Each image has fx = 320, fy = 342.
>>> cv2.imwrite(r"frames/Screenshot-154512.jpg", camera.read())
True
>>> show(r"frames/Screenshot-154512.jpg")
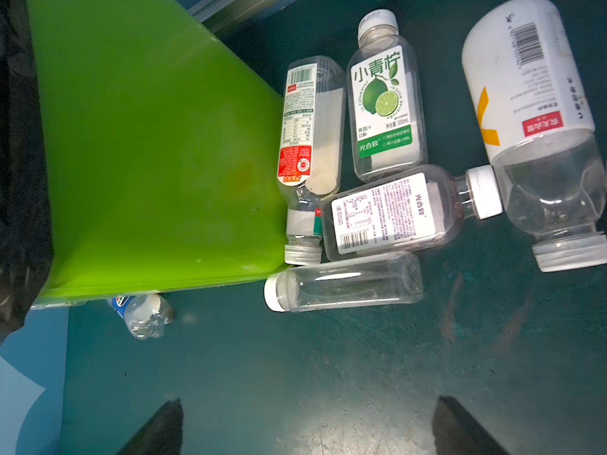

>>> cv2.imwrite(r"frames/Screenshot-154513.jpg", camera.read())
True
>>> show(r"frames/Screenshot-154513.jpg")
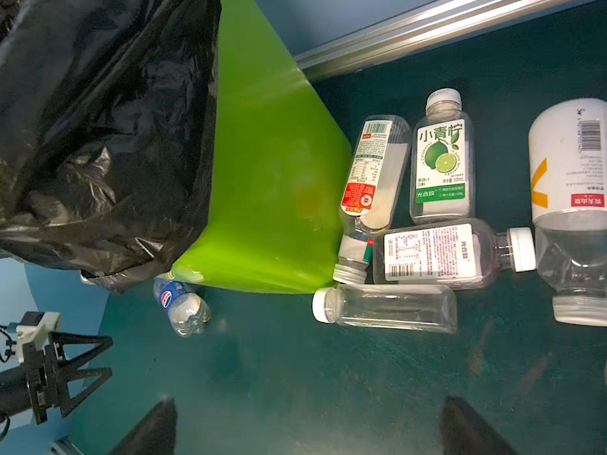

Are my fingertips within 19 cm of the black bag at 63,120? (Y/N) Y.
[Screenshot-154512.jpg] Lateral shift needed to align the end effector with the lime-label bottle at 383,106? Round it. 8 cm right.
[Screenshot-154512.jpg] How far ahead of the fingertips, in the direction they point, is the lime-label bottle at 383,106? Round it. 26 cm.
